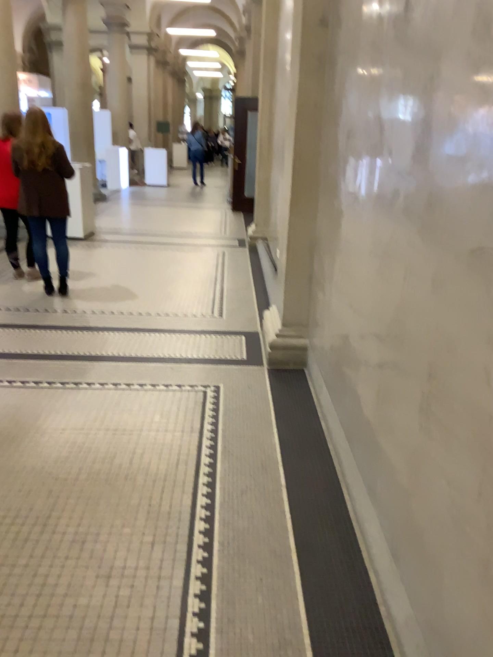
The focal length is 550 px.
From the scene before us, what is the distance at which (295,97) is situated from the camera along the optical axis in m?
3.33

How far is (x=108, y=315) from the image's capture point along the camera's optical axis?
15.3 ft

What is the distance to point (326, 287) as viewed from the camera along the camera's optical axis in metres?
2.89

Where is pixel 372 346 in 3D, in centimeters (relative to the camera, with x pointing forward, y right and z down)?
(205, 47, 7)

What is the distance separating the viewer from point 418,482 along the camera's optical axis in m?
1.54

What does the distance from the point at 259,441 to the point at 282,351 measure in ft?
3.43

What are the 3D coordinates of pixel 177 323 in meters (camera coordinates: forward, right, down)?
(4.52, -0.58, -0.03)

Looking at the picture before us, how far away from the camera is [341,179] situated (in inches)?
104

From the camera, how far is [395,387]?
1781 mm

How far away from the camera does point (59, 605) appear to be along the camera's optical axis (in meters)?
1.85

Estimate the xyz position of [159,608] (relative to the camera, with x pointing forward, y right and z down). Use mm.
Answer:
(1854, -299, 954)

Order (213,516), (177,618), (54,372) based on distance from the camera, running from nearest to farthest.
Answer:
(177,618), (213,516), (54,372)

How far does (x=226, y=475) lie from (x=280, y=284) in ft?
5.13

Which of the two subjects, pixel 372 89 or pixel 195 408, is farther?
pixel 195 408

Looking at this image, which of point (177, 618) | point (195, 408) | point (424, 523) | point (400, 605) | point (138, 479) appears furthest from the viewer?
point (195, 408)

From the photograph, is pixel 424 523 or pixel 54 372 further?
pixel 54 372

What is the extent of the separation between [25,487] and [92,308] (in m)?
2.61

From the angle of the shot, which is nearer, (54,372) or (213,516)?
(213,516)

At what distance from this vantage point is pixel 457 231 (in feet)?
4.39

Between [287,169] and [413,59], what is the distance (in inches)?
72.3

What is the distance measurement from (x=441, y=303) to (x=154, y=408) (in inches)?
84.1

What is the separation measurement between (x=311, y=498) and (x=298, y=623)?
0.67m

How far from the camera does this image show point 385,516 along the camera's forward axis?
6.06ft
